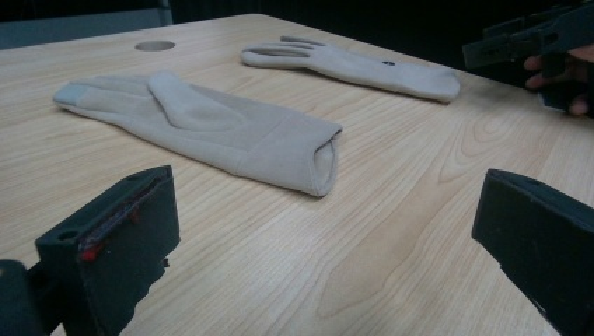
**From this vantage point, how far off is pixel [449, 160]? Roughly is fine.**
23 cm

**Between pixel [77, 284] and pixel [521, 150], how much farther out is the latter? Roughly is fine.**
19 cm

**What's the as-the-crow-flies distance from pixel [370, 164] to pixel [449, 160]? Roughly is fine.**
6 cm

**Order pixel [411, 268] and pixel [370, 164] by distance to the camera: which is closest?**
pixel [411, 268]

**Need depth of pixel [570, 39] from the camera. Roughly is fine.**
25 cm

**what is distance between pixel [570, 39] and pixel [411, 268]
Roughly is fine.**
25 cm

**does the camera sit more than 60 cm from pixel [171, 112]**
no

